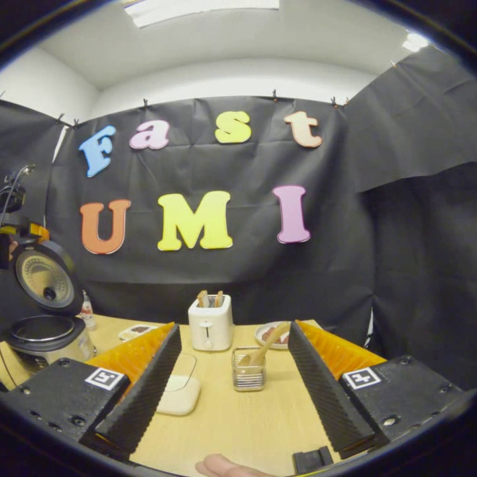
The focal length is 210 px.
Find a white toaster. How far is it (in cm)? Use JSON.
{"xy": [211, 324], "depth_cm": 59.8}
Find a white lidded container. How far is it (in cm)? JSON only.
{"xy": [179, 392], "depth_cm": 35.6}
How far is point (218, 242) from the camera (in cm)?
99.7
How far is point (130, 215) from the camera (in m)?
0.989
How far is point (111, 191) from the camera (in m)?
0.990
